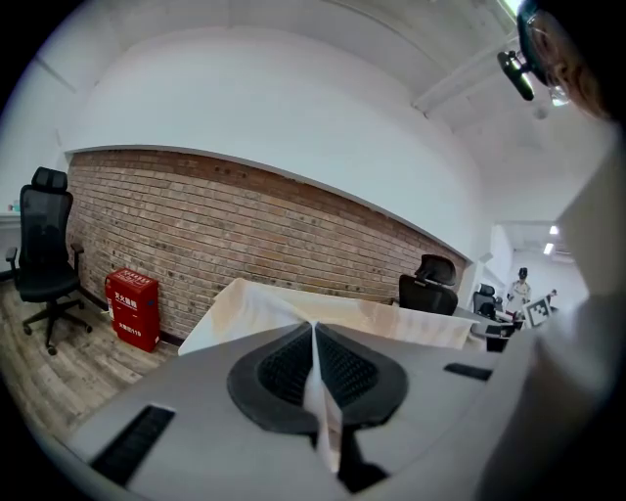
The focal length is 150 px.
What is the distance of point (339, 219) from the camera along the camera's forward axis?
1062 mm

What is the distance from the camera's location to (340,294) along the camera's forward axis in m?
1.133

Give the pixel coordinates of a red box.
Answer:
(132, 308)

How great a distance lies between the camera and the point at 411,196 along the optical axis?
1.054 metres

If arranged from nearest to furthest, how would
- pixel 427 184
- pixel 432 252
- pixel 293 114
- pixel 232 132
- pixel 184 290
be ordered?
pixel 232 132, pixel 293 114, pixel 184 290, pixel 427 184, pixel 432 252

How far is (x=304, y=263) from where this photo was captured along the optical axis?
1.031 metres

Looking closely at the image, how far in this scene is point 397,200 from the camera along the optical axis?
3.351ft

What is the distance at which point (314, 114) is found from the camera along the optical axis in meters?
0.788

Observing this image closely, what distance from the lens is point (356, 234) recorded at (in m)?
1.110

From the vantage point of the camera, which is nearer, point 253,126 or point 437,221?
point 253,126

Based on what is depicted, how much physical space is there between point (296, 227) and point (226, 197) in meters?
0.512

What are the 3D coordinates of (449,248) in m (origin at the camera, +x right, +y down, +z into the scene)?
(1.608, -0.034, 1.352)

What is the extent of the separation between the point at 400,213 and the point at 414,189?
0.958ft

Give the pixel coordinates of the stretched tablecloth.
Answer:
(255,302)

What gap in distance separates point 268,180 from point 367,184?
2.217ft

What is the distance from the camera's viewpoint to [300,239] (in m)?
1.006

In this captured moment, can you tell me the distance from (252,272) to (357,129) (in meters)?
1.270

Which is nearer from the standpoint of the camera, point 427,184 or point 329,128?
point 329,128

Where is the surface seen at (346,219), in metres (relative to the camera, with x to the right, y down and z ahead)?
(0.263, -0.236, 1.076)
